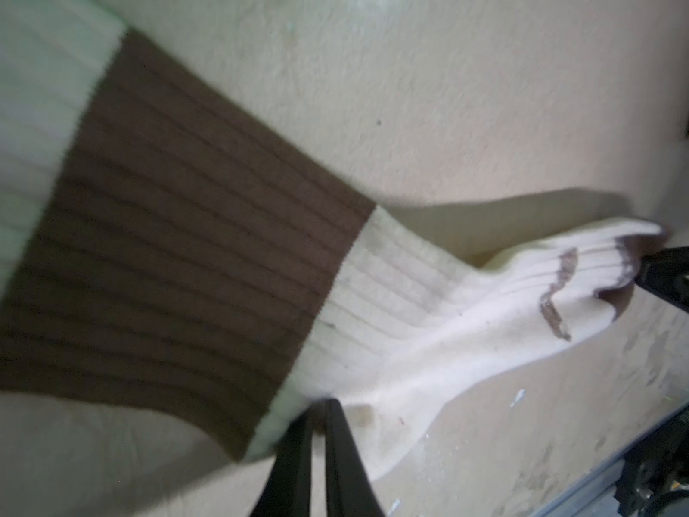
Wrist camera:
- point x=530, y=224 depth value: 11 centimetres
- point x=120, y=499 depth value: 7 centimetres
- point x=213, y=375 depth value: 7 centimetres
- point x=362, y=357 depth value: 9 centimetres
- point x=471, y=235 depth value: 10 centimetres
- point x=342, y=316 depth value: 8 centimetres
